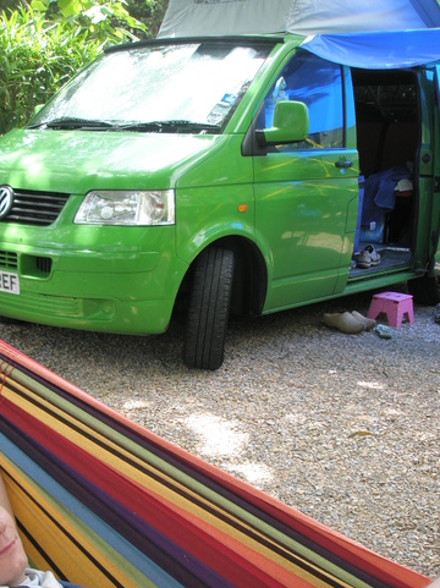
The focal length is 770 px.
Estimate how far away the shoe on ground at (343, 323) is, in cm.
529.7
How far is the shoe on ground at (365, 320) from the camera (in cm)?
537.9
